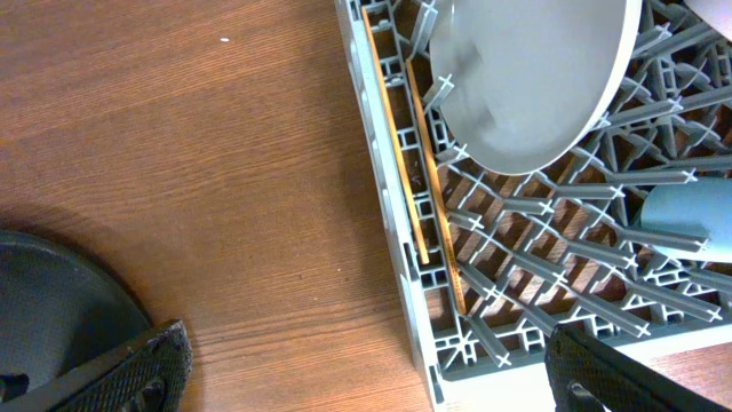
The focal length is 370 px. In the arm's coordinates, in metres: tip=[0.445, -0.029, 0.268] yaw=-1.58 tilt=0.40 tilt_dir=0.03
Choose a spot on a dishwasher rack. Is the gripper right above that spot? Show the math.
Dishwasher rack: at (654, 143)
Spot straight below the gripper: (368, 232)
Offset right in the image ≈ 0.273 m
Offset up in the image ≈ 0.088 m
Image right, in the arm's axes = (cos(yaw), sin(yaw)) = (cos(-1.58), sin(-1.58)) = (-0.009, -1.000)
Image up, in the arm's axes = (-sin(yaw), cos(yaw)) = (1.000, -0.009)
Move = offset right * image right + offset up * image up = 0.273 * (-0.009, -1.000) + 0.088 * (1.000, -0.009) = (0.086, -0.274) m
Goal = tip + move = (0.445, -0.029) + (0.086, -0.274) = (0.531, -0.303) m
Distance to move = sqrt(0.086^2 + (-0.274)^2) = 0.287 m
Lined up (within 0.02 m)? 0.287 >= 0.02, so no
